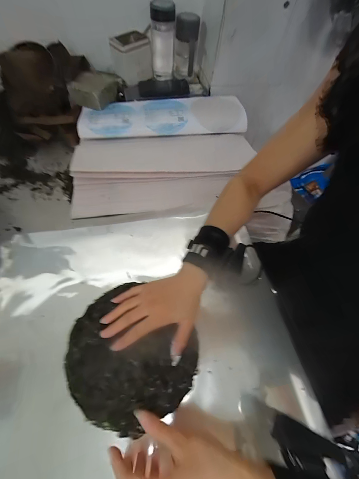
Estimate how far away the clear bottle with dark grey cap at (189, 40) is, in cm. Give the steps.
Opposite edges: (188, 12), (184, 77)
Physical size ≈ 23.3 cm
Size in the image = √((188 - 184)² + (77 - 12)²) = 65 px
Focal length ≈ 200 px
Depth = focal length · physical size / size in the image = 200 · 23.3 / 65 = 71.7 cm
